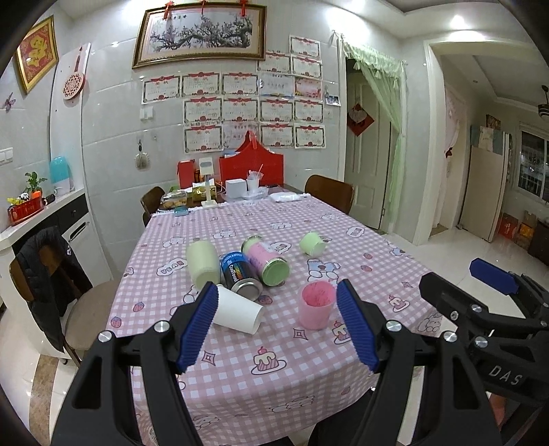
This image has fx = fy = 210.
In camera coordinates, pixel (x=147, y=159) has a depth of 120.6 centimetres.
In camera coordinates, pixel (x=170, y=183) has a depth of 133.1 centimetres.
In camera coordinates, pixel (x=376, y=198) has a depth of 240.3 centimetres.
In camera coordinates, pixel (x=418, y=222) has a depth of 203.9 centimetres.
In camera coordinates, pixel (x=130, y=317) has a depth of 33.2 centimetres.
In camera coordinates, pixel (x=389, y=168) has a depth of 216.2 centimetres.
